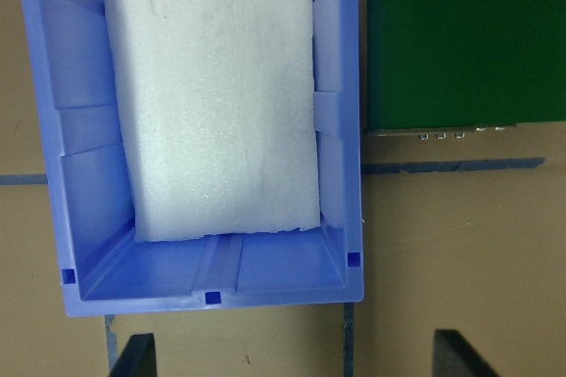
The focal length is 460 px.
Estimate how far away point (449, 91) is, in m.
0.352
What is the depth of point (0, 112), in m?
0.421
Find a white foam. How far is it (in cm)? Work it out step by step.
Position in the image: (210, 19)
Opposite edges: (117, 92), (312, 85)
Apparent size = √((312 - 117)² + (92 - 85)²) = 195 px
Actual size ≈ 16.7 cm
Depth = focal length · actual size / apparent size = 460 · 16.7 / 195 = 39.4 cm
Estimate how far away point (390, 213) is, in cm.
44.1
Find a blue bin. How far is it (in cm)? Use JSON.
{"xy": [112, 275], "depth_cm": 35.4}
